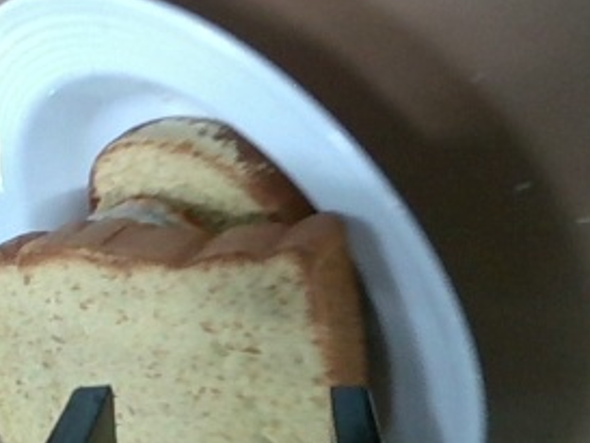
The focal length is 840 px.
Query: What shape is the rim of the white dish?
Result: Its rim is curved, like part of a circle or oval.
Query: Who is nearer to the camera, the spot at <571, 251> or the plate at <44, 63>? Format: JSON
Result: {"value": "spot at <571, 251>"}
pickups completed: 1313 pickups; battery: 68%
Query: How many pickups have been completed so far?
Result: 1313 pickups have been completed.
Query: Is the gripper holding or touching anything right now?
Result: Its dark tips are over the large pale slice, but I can't tell whether they're touching it.
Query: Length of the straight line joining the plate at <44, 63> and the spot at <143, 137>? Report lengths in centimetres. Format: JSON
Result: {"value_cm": 4}
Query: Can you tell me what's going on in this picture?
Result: A white plate on a brown surface holds a big slice of bread or cake with a smaller browned piece behind it, and two dark gripper tips show at the bottom edge.
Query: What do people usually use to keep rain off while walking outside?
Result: An umbrella
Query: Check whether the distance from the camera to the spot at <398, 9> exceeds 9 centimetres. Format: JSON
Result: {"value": true}
